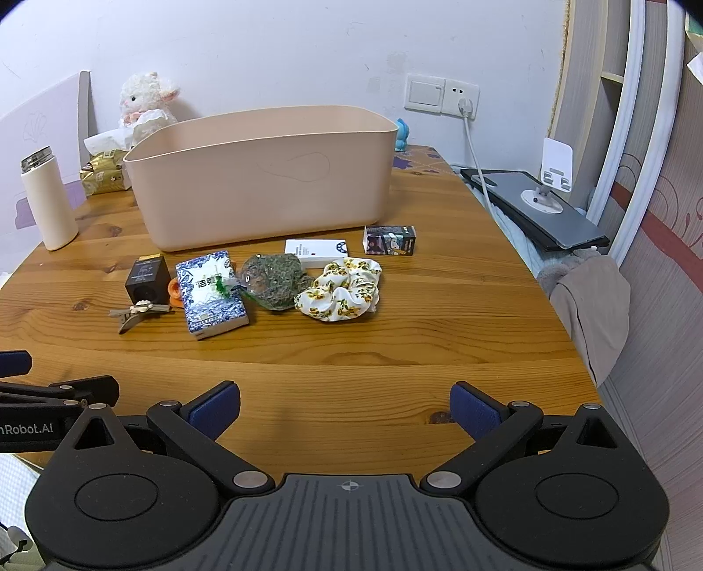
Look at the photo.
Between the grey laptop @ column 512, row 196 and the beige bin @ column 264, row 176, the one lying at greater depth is the grey laptop.
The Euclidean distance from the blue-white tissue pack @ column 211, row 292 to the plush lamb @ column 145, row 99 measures 55.2 cm.
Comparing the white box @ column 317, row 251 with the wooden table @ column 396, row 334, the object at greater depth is the white box.
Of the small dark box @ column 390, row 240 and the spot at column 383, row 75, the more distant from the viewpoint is the spot at column 383, row 75.
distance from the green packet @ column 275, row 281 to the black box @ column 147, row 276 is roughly 11.3 cm
